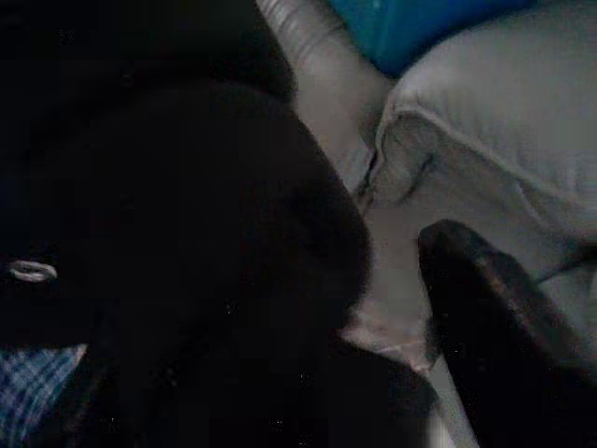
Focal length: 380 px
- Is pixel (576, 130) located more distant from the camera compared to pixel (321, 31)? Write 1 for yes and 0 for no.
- 0
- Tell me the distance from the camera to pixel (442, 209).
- Approx. 14.1 inches.
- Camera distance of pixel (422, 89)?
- Approx. 11.8 inches.
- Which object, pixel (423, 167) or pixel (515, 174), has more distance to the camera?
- Pixel (423, 167).
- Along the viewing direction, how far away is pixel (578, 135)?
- Approx. 9.0 inches.
